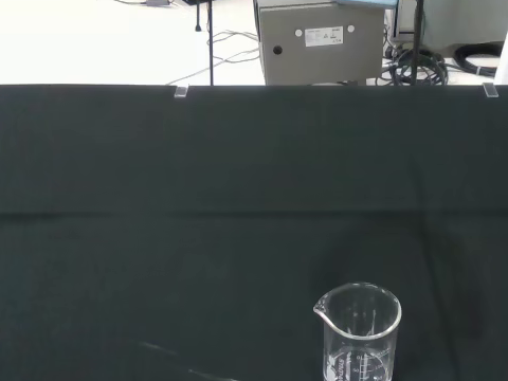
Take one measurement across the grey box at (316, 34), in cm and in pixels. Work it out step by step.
Real size ≈ 37.8 cm
Opposite edges: (259, 36), (382, 32)
Size in the image = √((382 - 259)² + (36 - 32)²) = 123 px
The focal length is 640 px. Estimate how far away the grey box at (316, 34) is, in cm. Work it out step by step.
Distance from the camera = focal length · real size / size in the image = 640 · 37.8 / 123 = 196.7 cm
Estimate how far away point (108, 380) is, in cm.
61.1
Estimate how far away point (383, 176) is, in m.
0.875
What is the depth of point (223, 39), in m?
2.694
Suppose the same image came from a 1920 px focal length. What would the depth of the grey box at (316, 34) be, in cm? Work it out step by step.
Distance from the camera = focal length · real size / size in the image = 1920 · 37.8 / 123 = 590.0 cm
